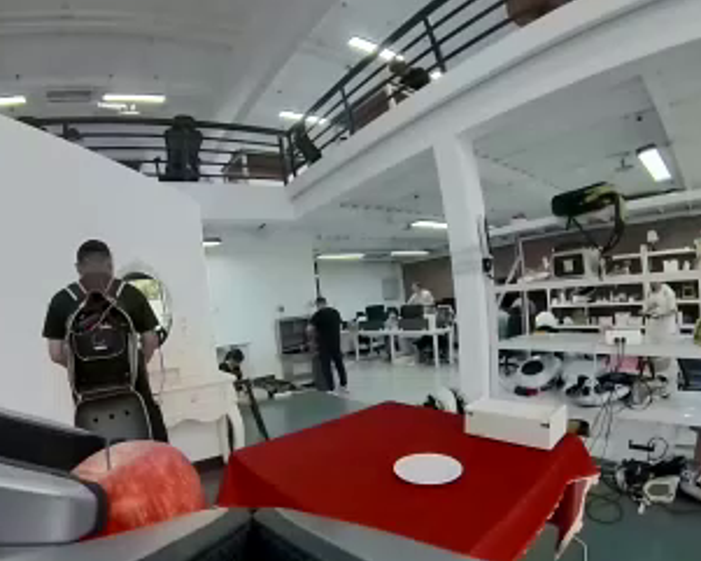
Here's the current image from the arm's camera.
What's the z-distance of the apple seen at x=143, y=487 from the camera in m? Use a full sentence. Seen from the camera, the apple seen at x=143, y=487 lies at a depth of 0.12 metres.
Please give distance of the plate seen at x=429, y=469 from the apple seen at x=143, y=487. Report lengths in m. Use a full sentence. The straight-line distance between the plate seen at x=429, y=469 and the apple seen at x=143, y=487 is 0.76 metres.
what is distance of the spot at pixel x=287, y=352 to the camera
Report lengths in m. Use a full sentence. From where the picture was taken, the spot at pixel x=287, y=352 is about 5.39 metres away.
how far apart the spot at pixel x=196, y=313 and the spot at pixel x=220, y=315
Report lengths in m. Use a full sentence. The distance from the spot at pixel x=196, y=313 to the spot at pixel x=220, y=315 is 2.76 metres.
Check: the plate seen at x=429, y=469 nearer than 1 metre to camera? True or false? True
Range to the spot at pixel x=196, y=313 in m? Use a full sentence. The range from the camera to the spot at pixel x=196, y=313 is 2.34 metres.
distance from camera to the spot at pixel x=220, y=315 in m? Use a full sentence. Seen from the camera, the spot at pixel x=220, y=315 lies at a depth of 4.96 metres.
